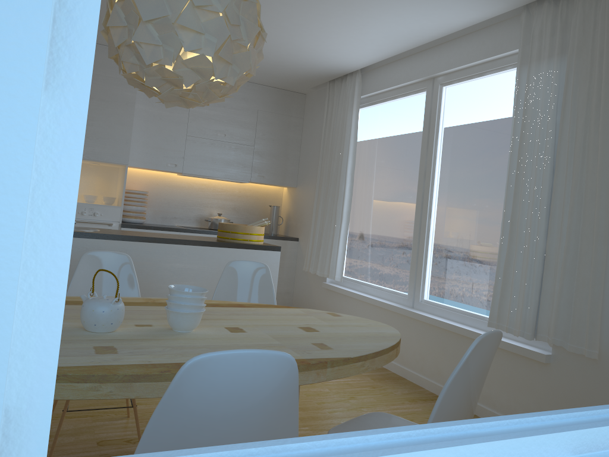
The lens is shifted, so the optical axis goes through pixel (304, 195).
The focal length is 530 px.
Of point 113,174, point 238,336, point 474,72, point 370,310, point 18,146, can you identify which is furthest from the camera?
point 113,174

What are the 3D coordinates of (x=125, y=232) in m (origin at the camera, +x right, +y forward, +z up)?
(-1.32, 3.89, -0.28)

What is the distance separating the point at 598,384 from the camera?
2.80 metres

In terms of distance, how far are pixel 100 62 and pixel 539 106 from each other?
407 cm

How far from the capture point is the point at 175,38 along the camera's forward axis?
1.85 meters

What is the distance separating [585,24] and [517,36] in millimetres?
564

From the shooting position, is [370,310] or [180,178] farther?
[180,178]

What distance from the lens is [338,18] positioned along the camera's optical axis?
13.0ft

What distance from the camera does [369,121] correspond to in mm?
5284

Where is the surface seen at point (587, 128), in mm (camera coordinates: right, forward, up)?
(1592, 2957, 376)

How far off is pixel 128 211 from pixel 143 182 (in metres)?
0.44

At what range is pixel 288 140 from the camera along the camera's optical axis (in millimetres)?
6361

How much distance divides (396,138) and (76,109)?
4.62 m

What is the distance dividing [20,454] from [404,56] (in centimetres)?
469

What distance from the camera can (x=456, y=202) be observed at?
159 inches

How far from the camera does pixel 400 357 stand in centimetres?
429

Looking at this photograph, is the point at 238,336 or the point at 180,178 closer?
the point at 238,336

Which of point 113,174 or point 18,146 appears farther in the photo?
point 113,174

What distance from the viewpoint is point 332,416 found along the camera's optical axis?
3.22 m

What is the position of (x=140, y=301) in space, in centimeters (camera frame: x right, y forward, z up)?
(-77, 245, -50)

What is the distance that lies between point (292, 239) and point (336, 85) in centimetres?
184

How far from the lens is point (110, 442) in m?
2.59

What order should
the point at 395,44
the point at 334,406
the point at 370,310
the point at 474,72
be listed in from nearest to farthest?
the point at 334,406
the point at 474,72
the point at 395,44
the point at 370,310
